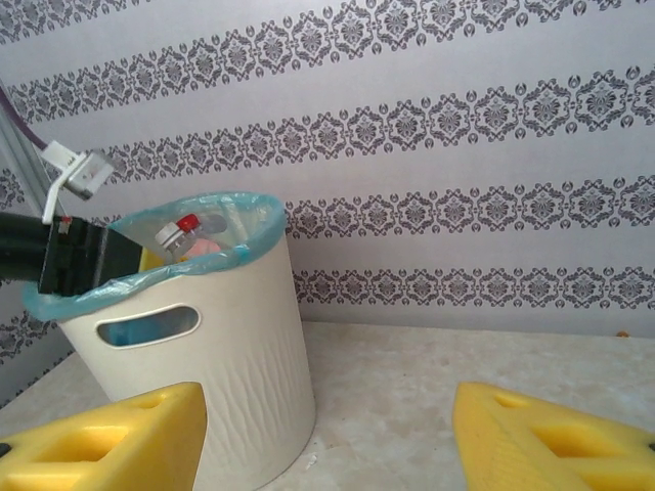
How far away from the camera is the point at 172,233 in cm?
46.8

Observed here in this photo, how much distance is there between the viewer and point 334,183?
2.120ft

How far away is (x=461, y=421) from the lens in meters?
0.090

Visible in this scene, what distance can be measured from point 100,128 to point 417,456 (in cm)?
75.2

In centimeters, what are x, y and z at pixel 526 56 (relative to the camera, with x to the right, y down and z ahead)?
(24.5, -23.8, 49.2)

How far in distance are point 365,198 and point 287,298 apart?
26.0 cm

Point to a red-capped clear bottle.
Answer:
[186, 228]

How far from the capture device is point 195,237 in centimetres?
47.6

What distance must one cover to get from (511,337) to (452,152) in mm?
302

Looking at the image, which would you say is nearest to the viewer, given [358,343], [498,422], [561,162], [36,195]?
[498,422]

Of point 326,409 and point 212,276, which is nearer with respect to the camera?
point 212,276

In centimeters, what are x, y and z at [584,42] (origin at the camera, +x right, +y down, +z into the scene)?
(30.2, -24.4, 46.8)

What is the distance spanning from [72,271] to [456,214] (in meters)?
0.497

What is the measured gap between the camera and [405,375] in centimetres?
59.7

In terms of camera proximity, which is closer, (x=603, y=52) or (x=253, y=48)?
(x=603, y=52)

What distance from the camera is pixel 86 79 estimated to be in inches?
27.43

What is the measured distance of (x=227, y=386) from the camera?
0.397 metres

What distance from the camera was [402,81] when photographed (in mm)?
548
